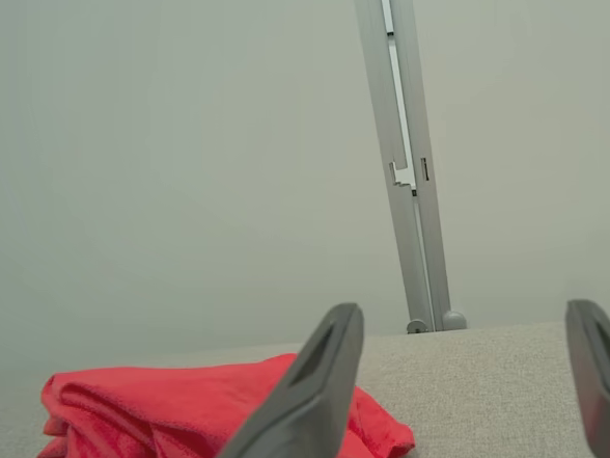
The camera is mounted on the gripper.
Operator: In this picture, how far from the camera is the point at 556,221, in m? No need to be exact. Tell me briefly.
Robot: The estimated depth of the point at 556,221 from the camera is 0.72 metres.
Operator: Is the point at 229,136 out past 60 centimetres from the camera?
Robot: Yep.
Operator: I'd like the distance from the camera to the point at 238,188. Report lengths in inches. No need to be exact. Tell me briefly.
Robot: Seen from the camera, the point at 238,188 lies at a depth of 34 inches.
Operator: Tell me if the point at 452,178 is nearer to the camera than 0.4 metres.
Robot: Nope.
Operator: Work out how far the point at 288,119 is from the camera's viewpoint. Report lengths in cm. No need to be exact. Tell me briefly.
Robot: The camera sees the point at 288,119 at a depth of 81 centimetres.
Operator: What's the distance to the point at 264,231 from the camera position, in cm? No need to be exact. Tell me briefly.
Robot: Seen from the camera, the point at 264,231 lies at a depth of 87 centimetres.
